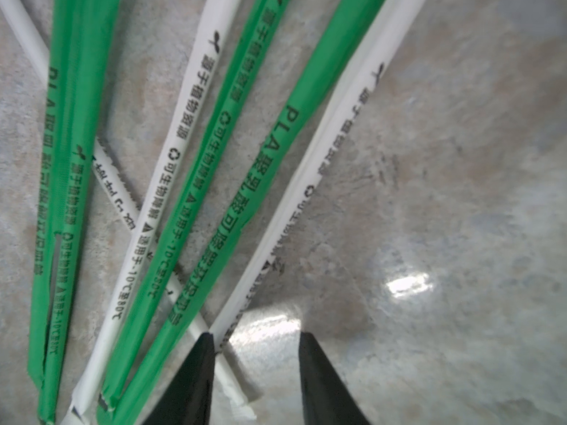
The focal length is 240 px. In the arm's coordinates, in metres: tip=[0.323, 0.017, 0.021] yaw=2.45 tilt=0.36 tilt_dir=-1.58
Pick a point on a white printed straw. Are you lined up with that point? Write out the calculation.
White printed straw: pixel (367, 65)
Going straight down, the gripper lands at: (268, 329)
Offset right in the image ≈ 0.031 m
Offset up in the image ≈ 0.092 m
Image right, in the arm's axes = (cos(yaw), sin(yaw)) = (cos(2.45), sin(2.45)) = (-0.770, 0.638)
Image up, in the arm's axes = (-sin(yaw), cos(yaw)) = (-0.638, -0.770)
Move = offset right × image right + offset up × image up = 0.031 × (-0.770, 0.638) + 0.092 × (-0.638, -0.770) = (-0.083, -0.051) m
Goal = tip + move = (0.323, 0.017) + (-0.083, -0.051) = (0.240, -0.034) m
Length of the move = √((-0.083)² + (-0.051)²) = 0.097 m
Lined up (within 0.02 m)? 0.097 ≥ 0.02, so no
